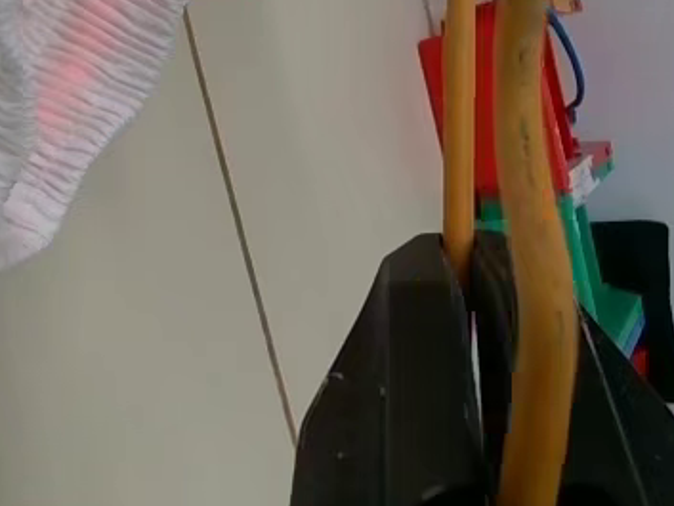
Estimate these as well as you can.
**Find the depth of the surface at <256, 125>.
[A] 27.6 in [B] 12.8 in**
[B] 12.8 in

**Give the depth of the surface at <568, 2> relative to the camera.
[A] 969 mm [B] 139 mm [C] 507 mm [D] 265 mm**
[C] 507 mm

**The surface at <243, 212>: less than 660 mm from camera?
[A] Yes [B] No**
[A] Yes

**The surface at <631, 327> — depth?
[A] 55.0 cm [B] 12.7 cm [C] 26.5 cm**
[A] 55.0 cm

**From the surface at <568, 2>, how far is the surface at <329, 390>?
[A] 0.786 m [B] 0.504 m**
[B] 0.504 m

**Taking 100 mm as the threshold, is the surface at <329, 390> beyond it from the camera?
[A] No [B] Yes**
[A] No

